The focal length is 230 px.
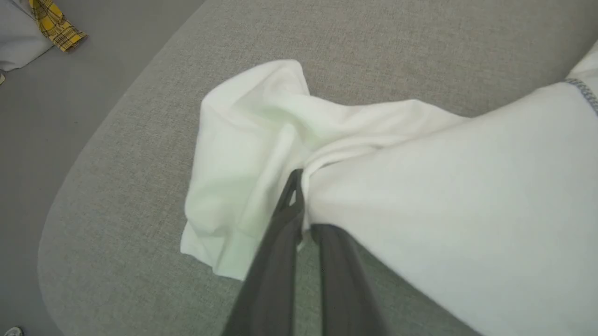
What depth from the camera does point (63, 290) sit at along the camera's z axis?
153mm

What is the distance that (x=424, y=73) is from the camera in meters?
0.166

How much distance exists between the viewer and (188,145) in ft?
0.551

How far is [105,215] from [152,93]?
103 millimetres

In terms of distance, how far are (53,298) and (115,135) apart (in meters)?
0.130

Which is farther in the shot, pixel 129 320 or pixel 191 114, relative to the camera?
pixel 191 114

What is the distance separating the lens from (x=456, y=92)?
0.508 feet

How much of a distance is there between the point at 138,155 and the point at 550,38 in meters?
0.336

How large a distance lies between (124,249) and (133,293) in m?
0.029

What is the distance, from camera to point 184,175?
159mm

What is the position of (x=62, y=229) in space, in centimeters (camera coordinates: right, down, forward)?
(-18.2, 5.5, 16.7)

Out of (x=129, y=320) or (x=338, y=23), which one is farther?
(x=338, y=23)

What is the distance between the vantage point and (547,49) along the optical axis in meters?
0.163

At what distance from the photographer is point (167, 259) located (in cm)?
13.9

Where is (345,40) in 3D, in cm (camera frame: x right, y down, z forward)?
(4.0, -10.1, 19.3)

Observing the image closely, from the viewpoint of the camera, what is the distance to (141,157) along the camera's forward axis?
6.80 inches

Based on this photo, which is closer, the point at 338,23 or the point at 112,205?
the point at 112,205

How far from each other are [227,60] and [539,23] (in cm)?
26.3

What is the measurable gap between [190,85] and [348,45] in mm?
137

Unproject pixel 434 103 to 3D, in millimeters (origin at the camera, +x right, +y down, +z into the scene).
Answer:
(92, -38, 154)

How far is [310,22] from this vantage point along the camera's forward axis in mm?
208
